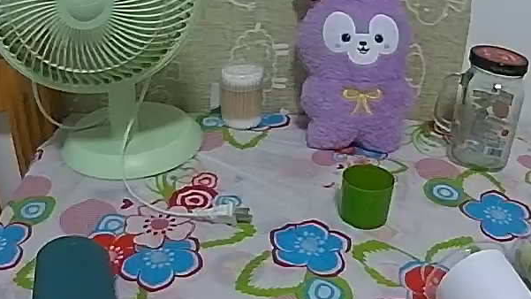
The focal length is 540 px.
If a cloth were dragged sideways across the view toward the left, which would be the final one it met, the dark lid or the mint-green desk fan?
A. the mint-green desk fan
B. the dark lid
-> A
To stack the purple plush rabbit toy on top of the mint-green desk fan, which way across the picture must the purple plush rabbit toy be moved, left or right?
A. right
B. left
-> B
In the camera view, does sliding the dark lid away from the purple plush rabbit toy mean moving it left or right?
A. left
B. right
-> B
